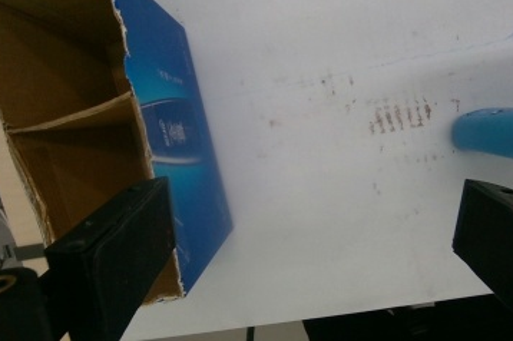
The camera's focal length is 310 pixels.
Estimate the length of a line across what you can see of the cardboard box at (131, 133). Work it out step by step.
True size ≈ 17.3 cm
Opposite edges: (15, 162), (204, 116)
Size in pixels = √((204 - 15)² + (162 - 116)²) = 195 px
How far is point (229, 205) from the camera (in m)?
0.389
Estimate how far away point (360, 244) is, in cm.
38.8
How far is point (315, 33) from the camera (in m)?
0.353
